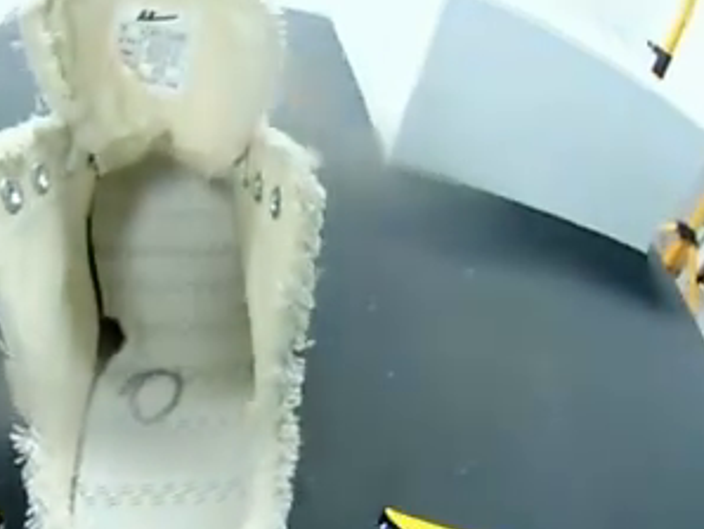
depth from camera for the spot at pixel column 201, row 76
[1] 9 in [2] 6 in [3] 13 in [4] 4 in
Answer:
[2]
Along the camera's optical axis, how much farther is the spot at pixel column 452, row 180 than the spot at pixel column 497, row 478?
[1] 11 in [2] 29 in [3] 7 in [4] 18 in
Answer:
[3]
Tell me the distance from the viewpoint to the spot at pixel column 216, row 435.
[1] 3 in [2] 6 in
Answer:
[2]
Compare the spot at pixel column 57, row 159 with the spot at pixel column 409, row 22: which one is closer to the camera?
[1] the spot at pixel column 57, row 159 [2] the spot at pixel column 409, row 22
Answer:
[1]
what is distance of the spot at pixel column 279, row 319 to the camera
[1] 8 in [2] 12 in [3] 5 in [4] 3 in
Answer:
[3]
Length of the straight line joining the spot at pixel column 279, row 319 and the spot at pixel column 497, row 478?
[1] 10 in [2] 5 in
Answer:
[2]
